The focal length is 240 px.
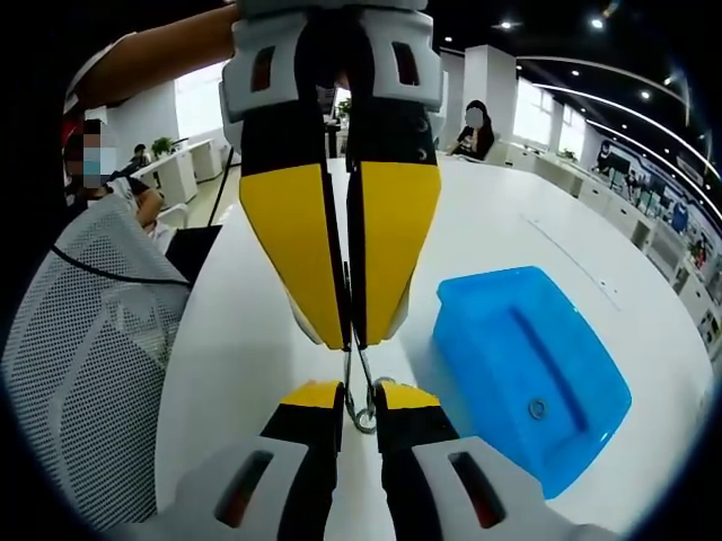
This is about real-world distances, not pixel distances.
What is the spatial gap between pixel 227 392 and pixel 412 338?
156mm

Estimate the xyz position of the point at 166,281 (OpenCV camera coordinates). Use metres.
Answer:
(-0.223, 0.006, 0.202)

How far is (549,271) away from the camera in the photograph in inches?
10.58

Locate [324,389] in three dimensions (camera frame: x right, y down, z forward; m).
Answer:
(-0.017, 0.048, 0.092)

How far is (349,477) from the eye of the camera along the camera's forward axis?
106 mm

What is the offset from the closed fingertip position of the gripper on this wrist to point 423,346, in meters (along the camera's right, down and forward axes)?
(0.045, -0.003, 0.061)

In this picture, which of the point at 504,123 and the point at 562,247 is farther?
the point at 504,123

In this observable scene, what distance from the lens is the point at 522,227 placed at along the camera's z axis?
0.369m

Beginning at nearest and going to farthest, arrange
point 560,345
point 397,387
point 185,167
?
point 397,387, point 560,345, point 185,167

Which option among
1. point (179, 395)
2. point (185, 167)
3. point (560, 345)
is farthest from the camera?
point (185, 167)

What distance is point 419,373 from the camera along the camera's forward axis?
0.547ft

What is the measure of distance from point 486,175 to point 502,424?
754mm

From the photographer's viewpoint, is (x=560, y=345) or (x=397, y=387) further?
(x=560, y=345)

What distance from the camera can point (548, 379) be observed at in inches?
5.80

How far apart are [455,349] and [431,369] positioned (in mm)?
27

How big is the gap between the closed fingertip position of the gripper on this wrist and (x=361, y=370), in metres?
0.045

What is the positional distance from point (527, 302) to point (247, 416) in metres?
0.262

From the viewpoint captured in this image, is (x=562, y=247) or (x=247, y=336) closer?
(x=247, y=336)

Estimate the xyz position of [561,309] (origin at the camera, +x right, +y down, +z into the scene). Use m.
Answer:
(0.174, 0.030, 0.156)

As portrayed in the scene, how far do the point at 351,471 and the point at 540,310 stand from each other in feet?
0.684

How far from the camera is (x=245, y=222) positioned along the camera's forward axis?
0.354 meters

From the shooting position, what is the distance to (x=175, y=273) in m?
0.219

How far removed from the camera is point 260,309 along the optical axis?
212 mm

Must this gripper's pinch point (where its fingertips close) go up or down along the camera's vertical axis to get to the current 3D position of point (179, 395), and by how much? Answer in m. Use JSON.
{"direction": "down", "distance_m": 0.035}

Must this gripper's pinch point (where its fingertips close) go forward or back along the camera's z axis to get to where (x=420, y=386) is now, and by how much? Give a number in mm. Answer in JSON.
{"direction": "forward", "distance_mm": 33}

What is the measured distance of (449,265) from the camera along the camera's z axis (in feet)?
0.891

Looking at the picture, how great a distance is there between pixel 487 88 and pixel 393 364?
4587 millimetres
